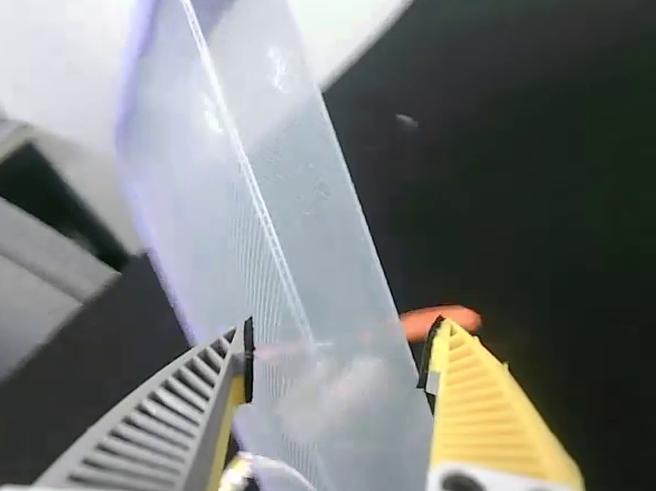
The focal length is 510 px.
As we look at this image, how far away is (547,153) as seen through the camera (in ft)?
1.310

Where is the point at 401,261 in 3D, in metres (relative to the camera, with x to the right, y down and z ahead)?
(0.054, 0.012, 0.377)

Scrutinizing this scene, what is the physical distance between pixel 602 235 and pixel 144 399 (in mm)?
292

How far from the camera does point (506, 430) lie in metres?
0.092

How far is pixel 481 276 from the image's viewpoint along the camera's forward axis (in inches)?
12.92

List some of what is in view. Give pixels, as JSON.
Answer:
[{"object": "pouch", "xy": [282, 243]}]

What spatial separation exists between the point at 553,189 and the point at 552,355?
144 millimetres

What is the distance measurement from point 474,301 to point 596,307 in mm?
65

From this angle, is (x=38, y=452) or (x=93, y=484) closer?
(x=93, y=484)

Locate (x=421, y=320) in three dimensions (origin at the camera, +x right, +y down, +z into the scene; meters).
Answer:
(0.057, 0.046, 0.314)

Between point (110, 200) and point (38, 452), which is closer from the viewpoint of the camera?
point (38, 452)

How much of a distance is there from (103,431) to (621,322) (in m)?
0.253

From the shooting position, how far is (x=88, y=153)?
5.502 feet

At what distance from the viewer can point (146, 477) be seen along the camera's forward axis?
3.16 inches

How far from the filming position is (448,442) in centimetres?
9.2

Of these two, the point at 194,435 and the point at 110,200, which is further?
the point at 110,200

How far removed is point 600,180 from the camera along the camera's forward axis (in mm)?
349

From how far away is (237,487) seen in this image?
0.932ft
